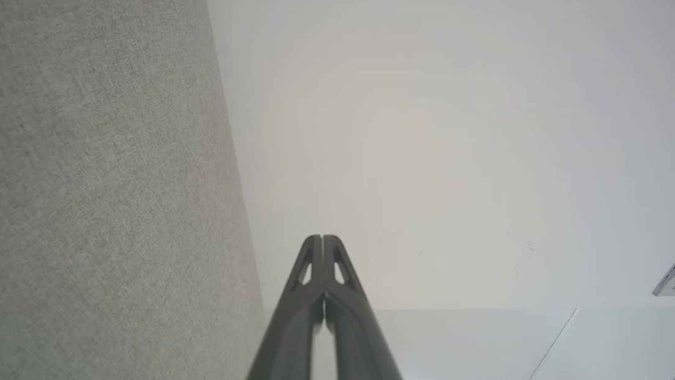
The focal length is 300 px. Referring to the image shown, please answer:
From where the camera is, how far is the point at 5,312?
0.12 m

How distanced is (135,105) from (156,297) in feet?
0.44

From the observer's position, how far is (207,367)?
0.28 metres

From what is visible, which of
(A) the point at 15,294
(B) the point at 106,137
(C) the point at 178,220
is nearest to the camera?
(A) the point at 15,294

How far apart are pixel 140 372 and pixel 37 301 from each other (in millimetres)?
94

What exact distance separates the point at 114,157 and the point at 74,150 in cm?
2.6

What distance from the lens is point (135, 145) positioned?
0.19m

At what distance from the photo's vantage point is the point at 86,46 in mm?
156

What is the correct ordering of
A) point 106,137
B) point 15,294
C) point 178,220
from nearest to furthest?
point 15,294, point 106,137, point 178,220

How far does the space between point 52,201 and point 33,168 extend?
18 mm

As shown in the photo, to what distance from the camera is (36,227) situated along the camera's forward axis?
0.424ft

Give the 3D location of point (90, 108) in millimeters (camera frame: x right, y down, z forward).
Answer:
(-135, -45, 158)

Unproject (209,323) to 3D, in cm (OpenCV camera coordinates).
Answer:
(-12.6, 13.1, 29.1)

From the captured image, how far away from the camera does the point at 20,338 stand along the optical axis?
0.397ft

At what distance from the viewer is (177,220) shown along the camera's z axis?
0.24 meters

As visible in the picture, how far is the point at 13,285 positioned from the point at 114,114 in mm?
103

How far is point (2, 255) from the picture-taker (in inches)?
4.54

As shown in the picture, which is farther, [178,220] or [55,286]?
[178,220]

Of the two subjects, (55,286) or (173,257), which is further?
(173,257)

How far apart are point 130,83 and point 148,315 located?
156 mm

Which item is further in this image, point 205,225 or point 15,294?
point 205,225

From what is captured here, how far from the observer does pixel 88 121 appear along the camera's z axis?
0.512 ft

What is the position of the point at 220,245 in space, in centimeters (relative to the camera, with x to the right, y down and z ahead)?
(-12.7, 6.0, 32.1)
